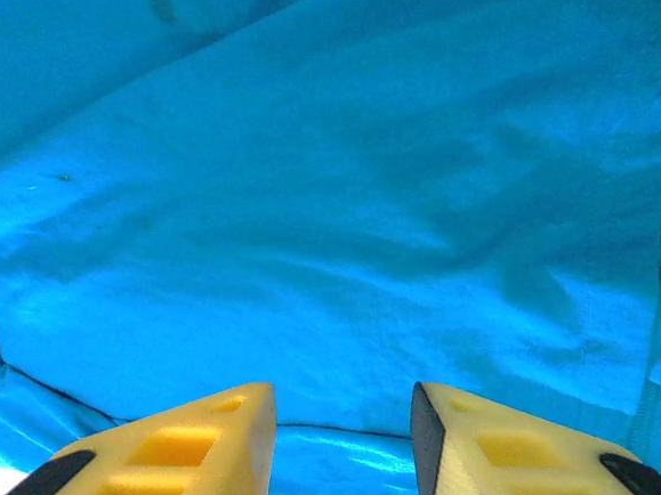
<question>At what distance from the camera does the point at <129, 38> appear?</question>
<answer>Maybe 17.6 cm.</answer>
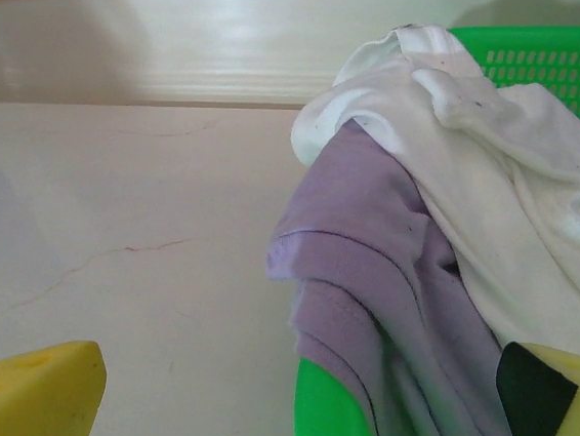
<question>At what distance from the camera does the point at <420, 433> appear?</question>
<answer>Maybe 13.1 cm.</answer>
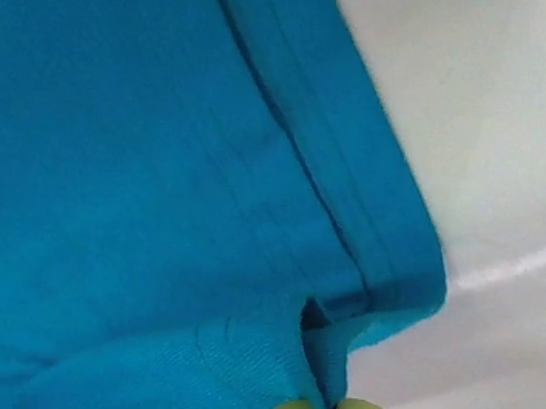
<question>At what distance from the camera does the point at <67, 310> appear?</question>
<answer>Maybe 17.1 cm.</answer>
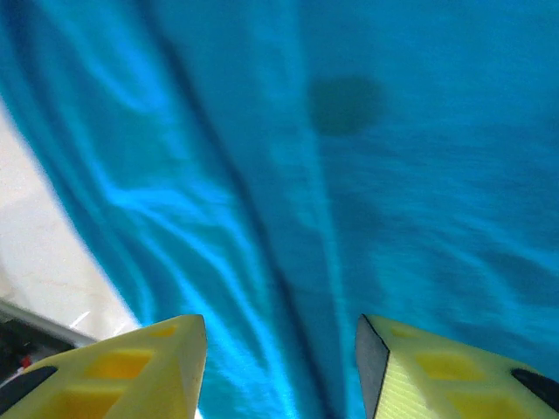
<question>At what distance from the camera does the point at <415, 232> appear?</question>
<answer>Maybe 10.4 cm.</answer>
